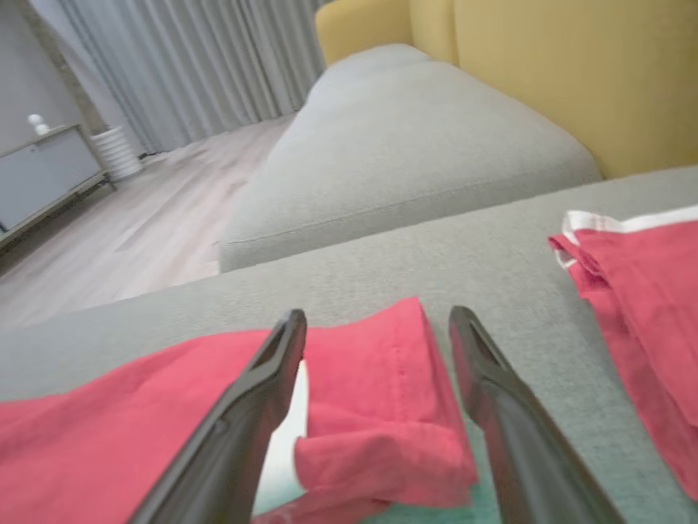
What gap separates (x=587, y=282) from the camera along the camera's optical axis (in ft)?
0.522

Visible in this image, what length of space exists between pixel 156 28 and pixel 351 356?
3.893 m

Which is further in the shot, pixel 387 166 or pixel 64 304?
pixel 64 304

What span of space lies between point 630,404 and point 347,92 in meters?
1.100

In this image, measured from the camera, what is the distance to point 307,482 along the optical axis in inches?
4.42

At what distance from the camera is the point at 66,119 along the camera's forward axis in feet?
9.283

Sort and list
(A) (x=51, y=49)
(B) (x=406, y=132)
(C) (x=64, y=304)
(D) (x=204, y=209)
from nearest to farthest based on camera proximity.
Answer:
(B) (x=406, y=132) → (C) (x=64, y=304) → (D) (x=204, y=209) → (A) (x=51, y=49)

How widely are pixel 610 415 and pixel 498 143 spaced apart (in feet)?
1.402

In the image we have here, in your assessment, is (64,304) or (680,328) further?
(64,304)

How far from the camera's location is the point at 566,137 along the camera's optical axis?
47.9 centimetres

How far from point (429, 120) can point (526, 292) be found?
1.576 feet

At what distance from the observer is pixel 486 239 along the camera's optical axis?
271 millimetres

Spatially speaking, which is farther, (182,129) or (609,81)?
(182,129)

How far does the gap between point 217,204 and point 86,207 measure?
138.8cm

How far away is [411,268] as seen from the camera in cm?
25.8

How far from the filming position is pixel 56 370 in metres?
0.280

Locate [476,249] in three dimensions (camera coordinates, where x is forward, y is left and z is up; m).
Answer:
(0.260, -0.094, 0.009)

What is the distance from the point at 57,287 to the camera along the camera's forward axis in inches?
59.29

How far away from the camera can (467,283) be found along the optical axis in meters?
0.223

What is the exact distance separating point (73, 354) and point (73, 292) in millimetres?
1379

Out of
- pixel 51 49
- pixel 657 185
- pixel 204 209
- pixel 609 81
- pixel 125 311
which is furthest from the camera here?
pixel 51 49

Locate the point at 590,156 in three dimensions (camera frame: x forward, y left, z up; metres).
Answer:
(0.458, -0.317, 0.140)

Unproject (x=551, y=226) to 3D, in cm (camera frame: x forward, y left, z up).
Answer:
(26.2, -15.3, 2.7)
